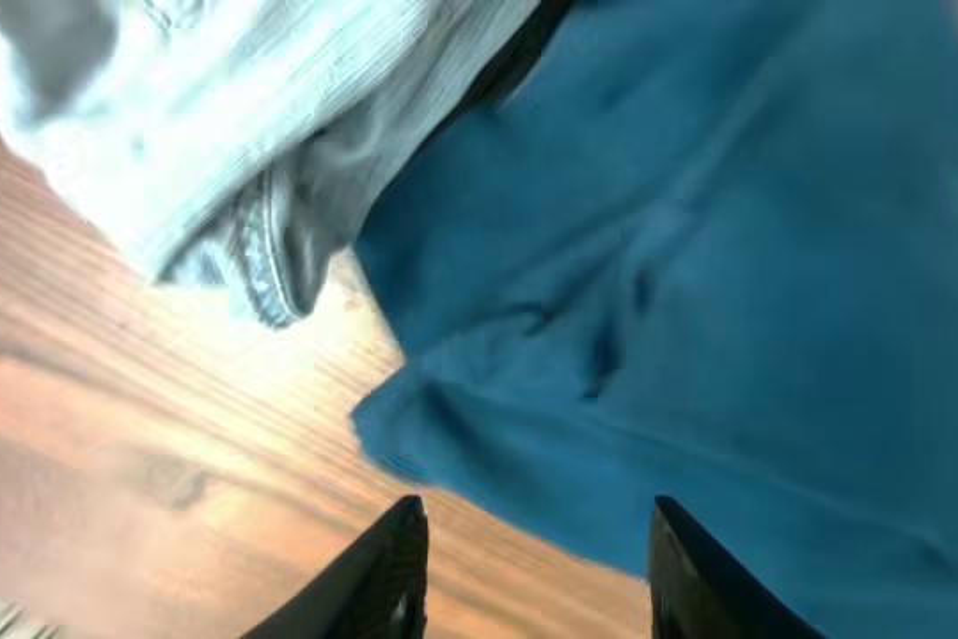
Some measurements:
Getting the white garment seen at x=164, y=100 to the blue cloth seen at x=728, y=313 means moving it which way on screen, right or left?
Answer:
right
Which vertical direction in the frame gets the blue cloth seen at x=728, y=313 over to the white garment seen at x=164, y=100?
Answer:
up
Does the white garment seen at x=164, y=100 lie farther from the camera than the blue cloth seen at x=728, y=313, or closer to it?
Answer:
closer
